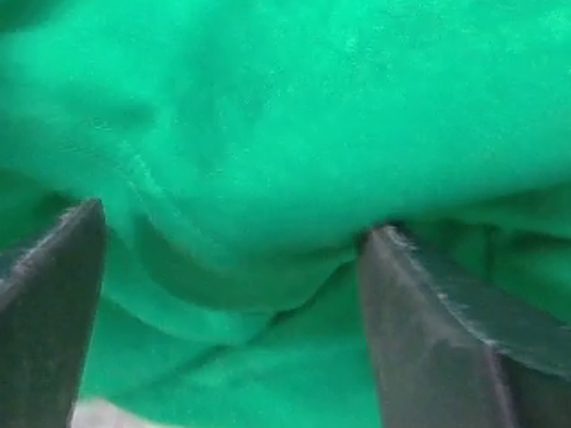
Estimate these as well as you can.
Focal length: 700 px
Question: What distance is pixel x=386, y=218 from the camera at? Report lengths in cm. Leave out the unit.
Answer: 13.9

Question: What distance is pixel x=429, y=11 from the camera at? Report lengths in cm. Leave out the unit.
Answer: 13.6

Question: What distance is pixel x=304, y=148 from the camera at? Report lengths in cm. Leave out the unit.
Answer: 14.0

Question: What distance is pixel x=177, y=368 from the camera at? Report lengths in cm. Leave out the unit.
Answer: 21.3

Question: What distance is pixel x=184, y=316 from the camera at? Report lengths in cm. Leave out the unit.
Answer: 18.5

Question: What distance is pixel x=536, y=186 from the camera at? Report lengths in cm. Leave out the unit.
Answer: 13.5

